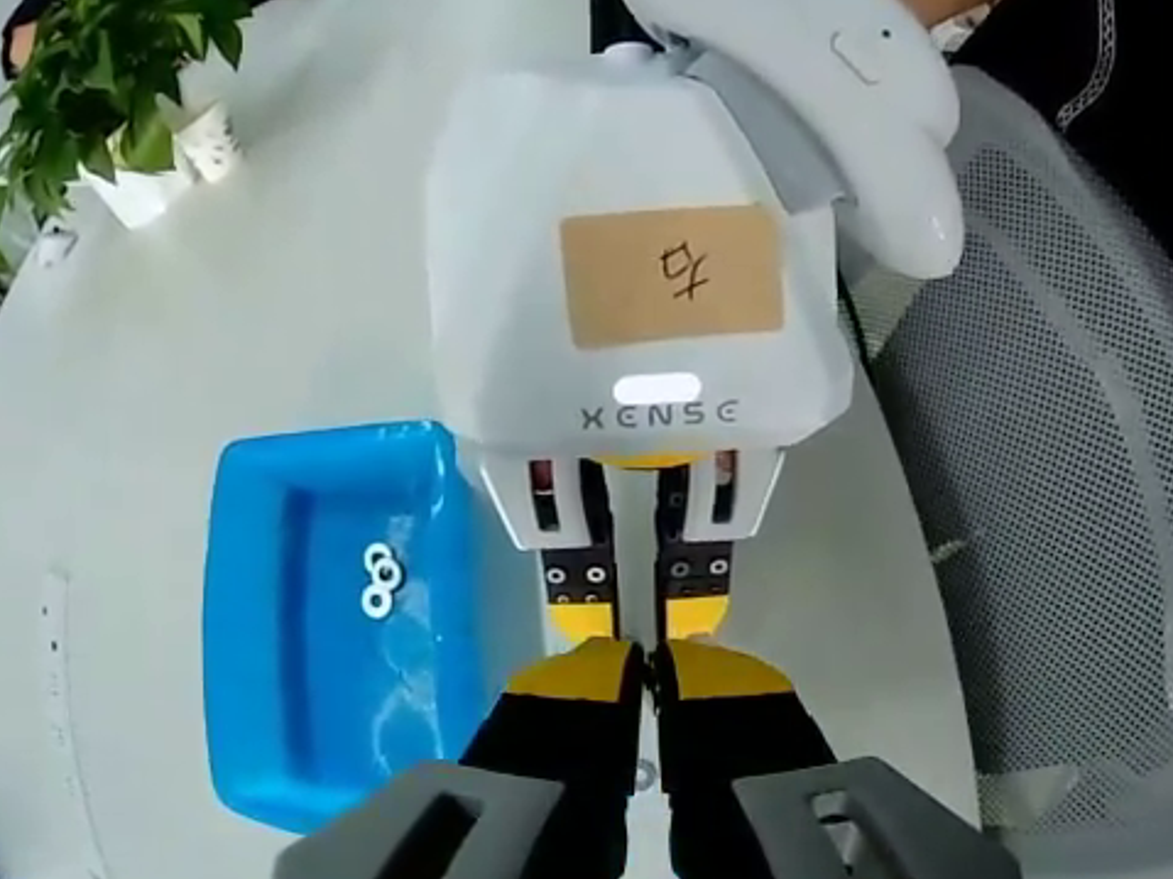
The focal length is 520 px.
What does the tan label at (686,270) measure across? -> About 14 mm
